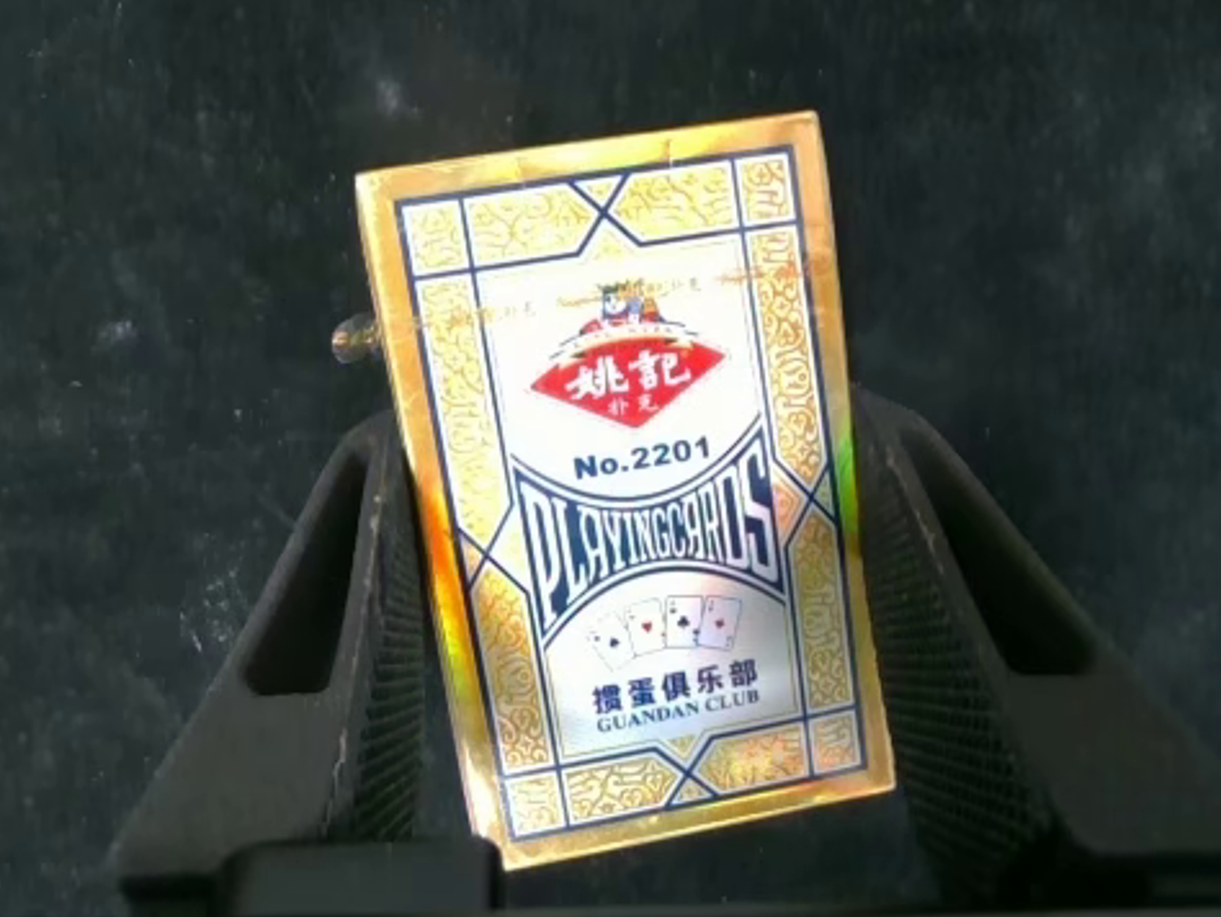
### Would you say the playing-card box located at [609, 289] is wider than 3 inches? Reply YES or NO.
NO.

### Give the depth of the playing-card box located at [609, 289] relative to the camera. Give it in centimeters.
10.9 centimeters.

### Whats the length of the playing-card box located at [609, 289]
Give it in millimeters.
96 millimeters.

